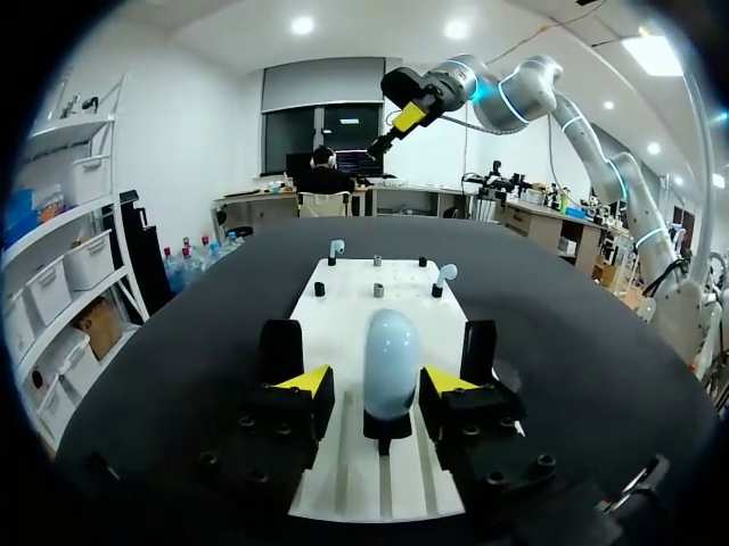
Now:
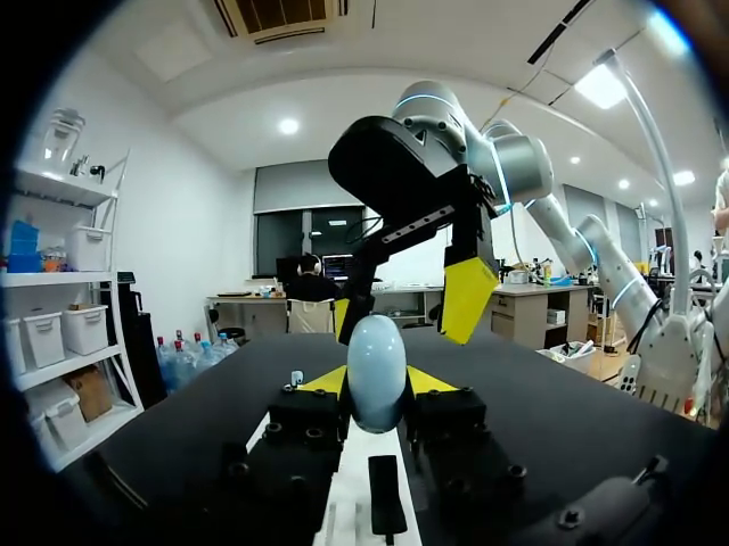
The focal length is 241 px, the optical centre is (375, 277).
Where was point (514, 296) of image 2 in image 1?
[530, 212]
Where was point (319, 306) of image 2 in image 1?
[332, 199]
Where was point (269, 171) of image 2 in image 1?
[278, 70]
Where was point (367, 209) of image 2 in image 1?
[384, 107]
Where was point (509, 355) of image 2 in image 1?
[542, 257]
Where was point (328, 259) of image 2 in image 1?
[341, 154]
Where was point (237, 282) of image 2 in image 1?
[245, 181]
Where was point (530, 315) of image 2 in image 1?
[543, 236]
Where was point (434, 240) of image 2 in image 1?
[452, 143]
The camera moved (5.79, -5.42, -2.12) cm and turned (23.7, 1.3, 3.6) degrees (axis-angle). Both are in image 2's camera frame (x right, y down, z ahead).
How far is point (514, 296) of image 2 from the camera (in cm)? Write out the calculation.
Same point in image 1: (530, 212)
Lens distortion: too large to triangulate
Depth ≈ 161.9 cm
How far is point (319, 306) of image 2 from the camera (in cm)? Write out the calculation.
Same point in image 1: (332, 199)
Lens distortion: small
Corrected for the turn = (332, 199) rotated by (-23.7, -1.3, -3.6) degrees = (327, 304)
Disparity in x = 327 − 319 = 8 px, too small to triangulate
Depth ≈ 183.3 cm
